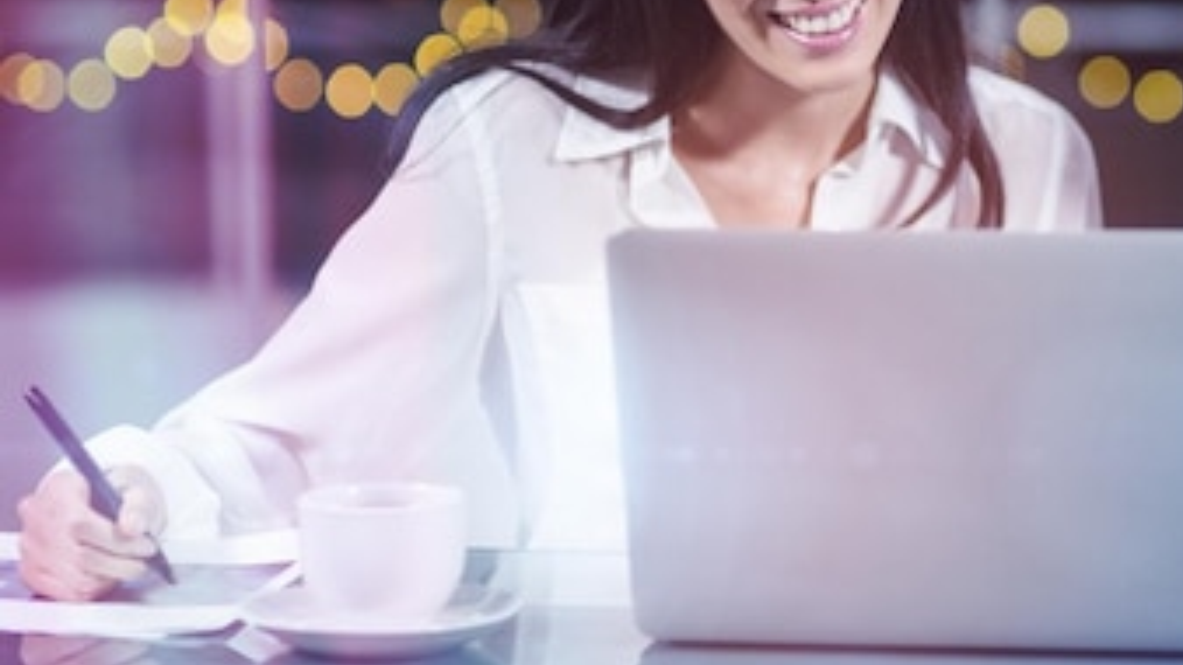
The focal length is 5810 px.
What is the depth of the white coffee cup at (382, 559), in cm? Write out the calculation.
Edge pixels: (299, 544), (467, 544)
Real span ~ 9.2 cm
Apparent span = 467 - 299 = 168 px
Depth = focal length * real span / apparent span = 5810 * 9.2 / 168 = 318.2 cm
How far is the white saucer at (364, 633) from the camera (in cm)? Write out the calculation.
Edge pixels: (242, 616), (514, 617)
Real span ~ 14.8 cm
Apparent span = sqrt((514 - 242)**2 + (617 - 616)**2) = 272 px
Depth = focal length * real span / apparent span = 5810 * 14.8 / 272 = 316.1 cm
